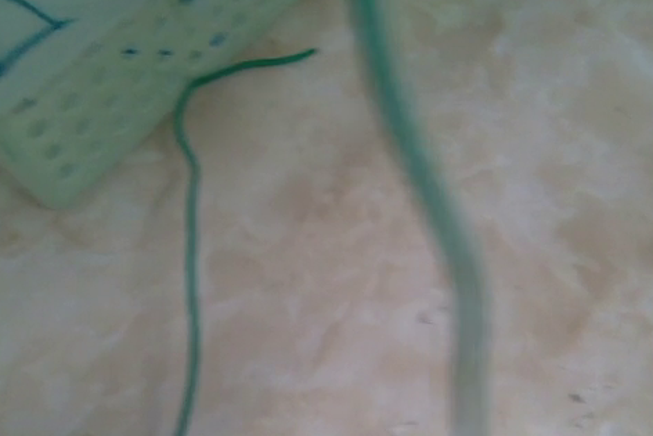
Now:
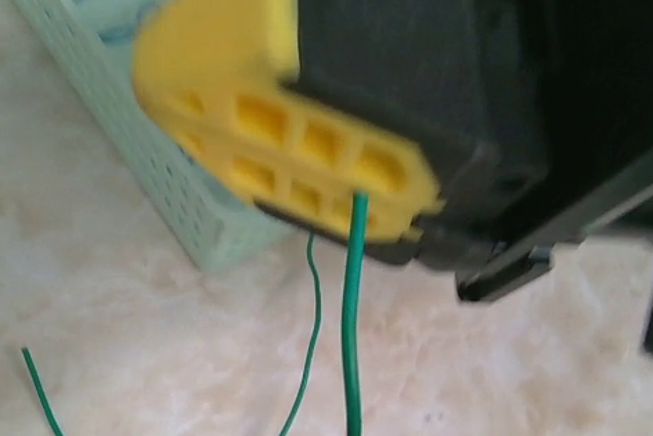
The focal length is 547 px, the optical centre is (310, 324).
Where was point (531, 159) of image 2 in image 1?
moved
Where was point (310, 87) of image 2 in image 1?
moved
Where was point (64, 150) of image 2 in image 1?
out of view
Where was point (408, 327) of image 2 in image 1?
[369, 196]
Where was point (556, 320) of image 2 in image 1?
[600, 119]
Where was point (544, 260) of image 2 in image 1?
moved
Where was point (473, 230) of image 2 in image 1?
moved
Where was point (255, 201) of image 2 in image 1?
moved
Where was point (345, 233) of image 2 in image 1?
moved
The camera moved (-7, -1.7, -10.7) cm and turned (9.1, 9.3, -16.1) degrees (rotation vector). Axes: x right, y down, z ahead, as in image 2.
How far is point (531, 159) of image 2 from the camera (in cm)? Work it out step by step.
In image 1: it moved, so can't triangulate
Depth ~ 9.2 cm
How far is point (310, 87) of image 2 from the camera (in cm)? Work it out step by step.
In image 1: it moved, so can't triangulate
Depth ~ 8.5 cm
